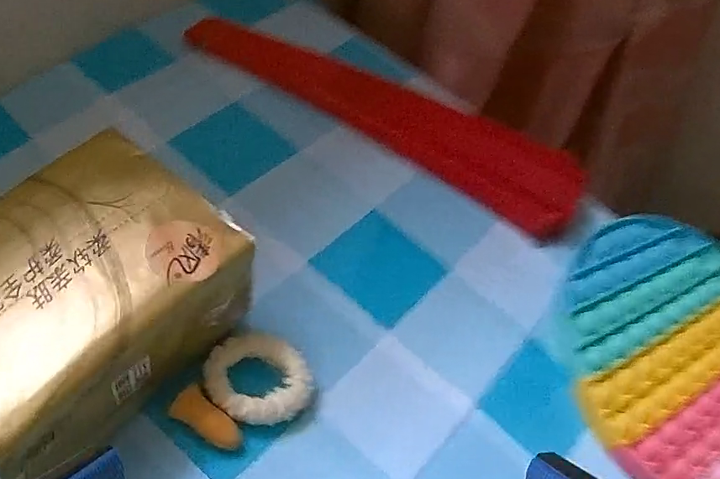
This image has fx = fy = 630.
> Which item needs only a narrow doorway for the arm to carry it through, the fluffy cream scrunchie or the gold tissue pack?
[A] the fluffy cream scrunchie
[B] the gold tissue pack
A
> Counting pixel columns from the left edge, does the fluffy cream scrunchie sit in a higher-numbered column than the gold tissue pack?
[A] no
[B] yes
B
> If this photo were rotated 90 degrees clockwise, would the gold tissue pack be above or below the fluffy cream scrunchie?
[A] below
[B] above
B
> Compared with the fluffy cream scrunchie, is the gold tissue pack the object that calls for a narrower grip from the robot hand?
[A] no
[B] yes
A
